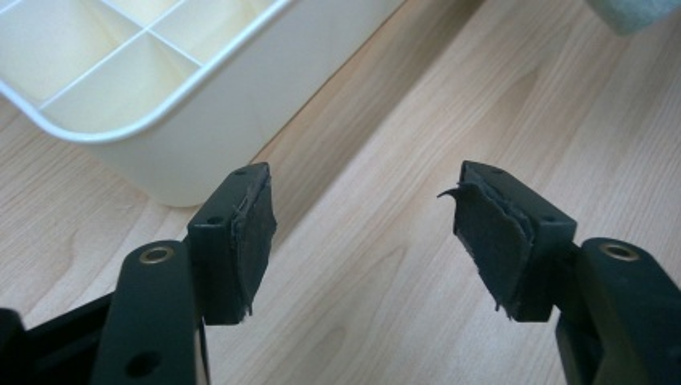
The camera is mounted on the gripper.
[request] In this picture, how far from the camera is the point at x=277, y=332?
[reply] about 15.3 cm
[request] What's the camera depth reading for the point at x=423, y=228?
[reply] about 17.3 cm
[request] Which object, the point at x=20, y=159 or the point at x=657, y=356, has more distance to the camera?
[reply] the point at x=20, y=159
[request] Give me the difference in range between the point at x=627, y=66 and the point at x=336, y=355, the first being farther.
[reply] about 6.9 cm
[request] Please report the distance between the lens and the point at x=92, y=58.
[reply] about 20.0 cm
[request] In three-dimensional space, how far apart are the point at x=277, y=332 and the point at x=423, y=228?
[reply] about 8.4 cm
